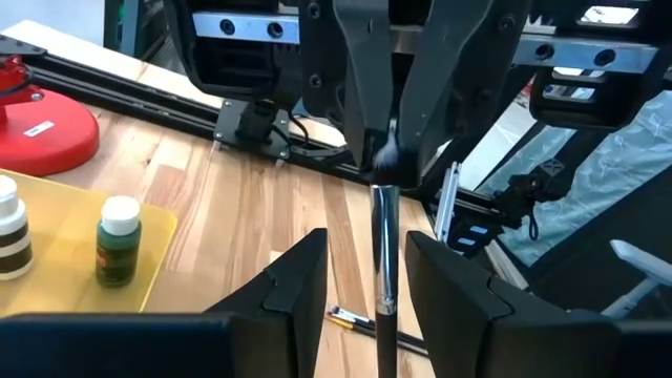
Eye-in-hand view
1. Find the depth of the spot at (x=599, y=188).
188.5 centimetres.
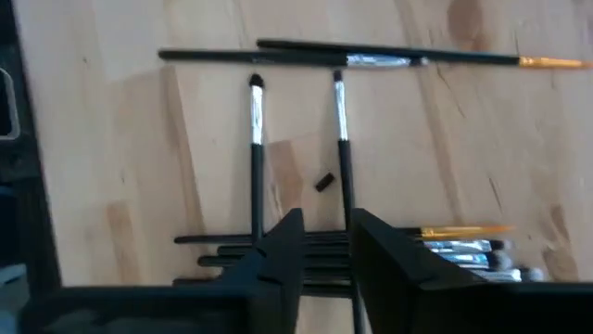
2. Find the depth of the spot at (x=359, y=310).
14.5 centimetres.
